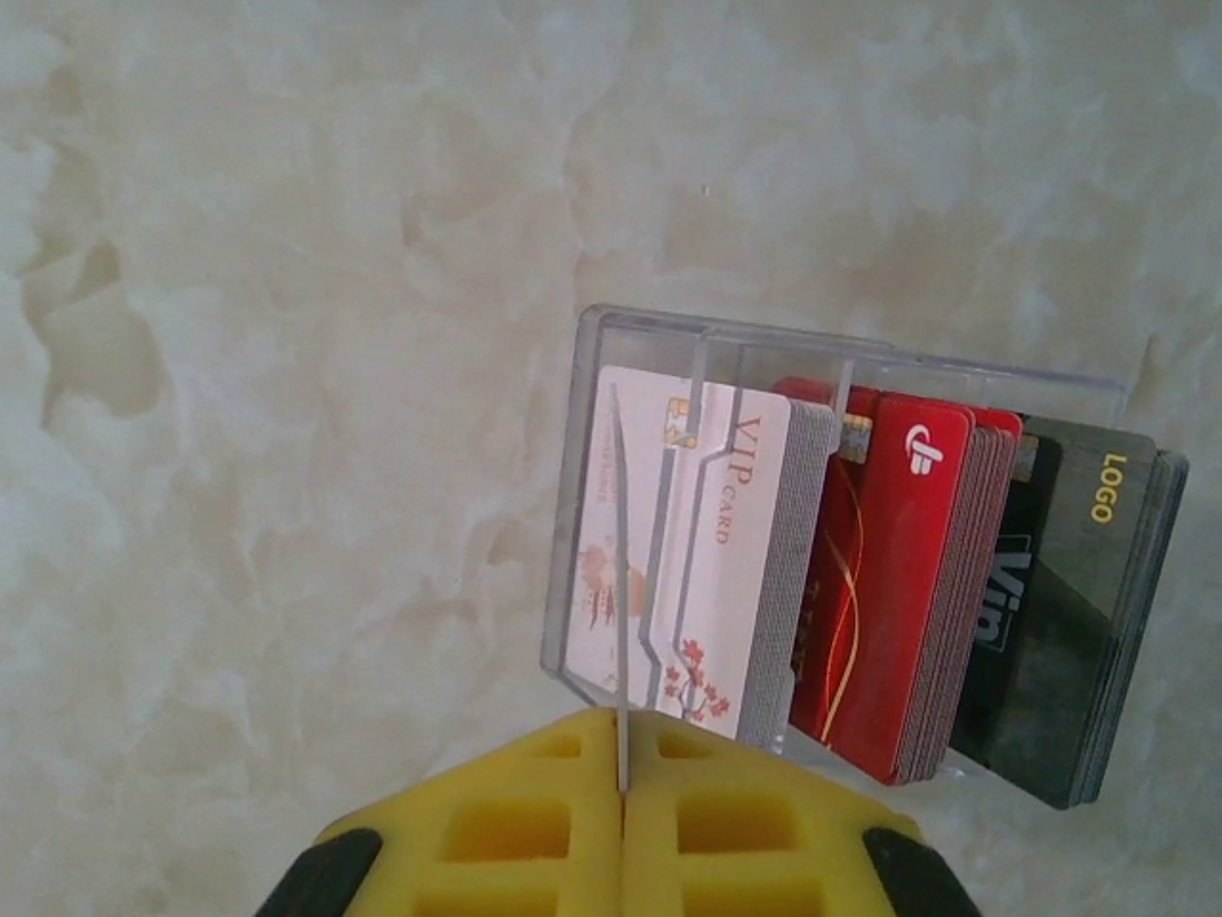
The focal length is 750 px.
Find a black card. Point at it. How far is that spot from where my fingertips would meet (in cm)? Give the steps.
Where the fingertips would meet: pixel (616, 750), depth ≈ 9.3 cm
Black card: pixel (1060, 614), depth ≈ 17.2 cm
Ahead = object depth − fingertip depth = 17.2 − 9.3 = 7.9 cm
Right of the fingertips ≈ 10.3 cm
Down from the fingertips ≈ -0.1 cm
Distance = √(ahead² + right² + down²) = √(7.9² + 10.3² + (-0.1)²) = 13.0 cm
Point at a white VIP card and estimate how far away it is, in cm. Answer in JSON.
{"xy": [707, 554], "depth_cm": 17.7}
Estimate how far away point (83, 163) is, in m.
0.165
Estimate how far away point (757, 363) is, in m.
0.195
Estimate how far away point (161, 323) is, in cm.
17.6
